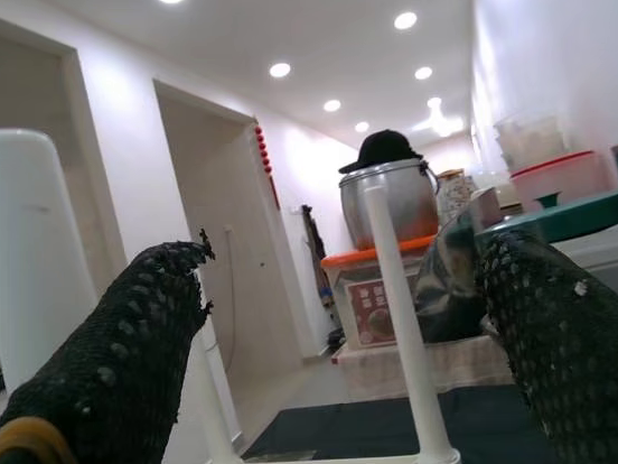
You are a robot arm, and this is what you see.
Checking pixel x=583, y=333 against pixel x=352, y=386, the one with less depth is pixel x=583, y=333.
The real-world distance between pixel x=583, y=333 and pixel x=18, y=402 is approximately eight centimetres.
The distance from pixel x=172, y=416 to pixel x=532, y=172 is one hundred nineteen centimetres.
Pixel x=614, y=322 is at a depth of seven centimetres.
